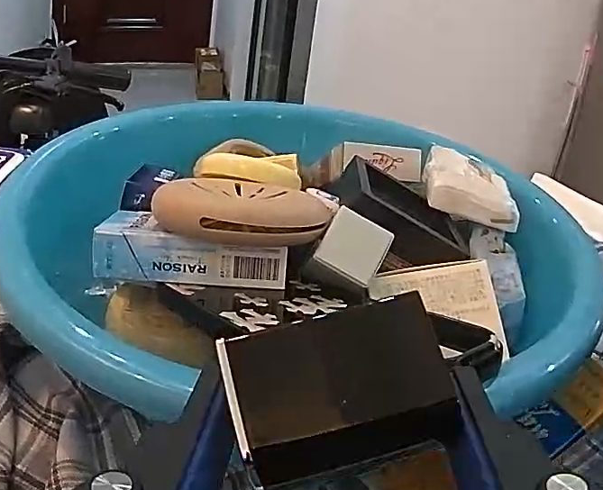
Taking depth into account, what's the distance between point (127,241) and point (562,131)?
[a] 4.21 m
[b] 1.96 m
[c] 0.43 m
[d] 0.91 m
b

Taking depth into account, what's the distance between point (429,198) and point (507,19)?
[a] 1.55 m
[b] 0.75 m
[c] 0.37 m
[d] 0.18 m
a

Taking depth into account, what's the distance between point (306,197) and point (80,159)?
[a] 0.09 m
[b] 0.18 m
b

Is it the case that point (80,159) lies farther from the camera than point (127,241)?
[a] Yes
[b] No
a

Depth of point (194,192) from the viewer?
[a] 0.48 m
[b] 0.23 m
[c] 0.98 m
b

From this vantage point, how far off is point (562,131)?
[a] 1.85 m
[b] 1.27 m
a

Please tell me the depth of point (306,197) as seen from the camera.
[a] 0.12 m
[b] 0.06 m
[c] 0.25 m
c

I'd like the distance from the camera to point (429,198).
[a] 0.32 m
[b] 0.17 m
a

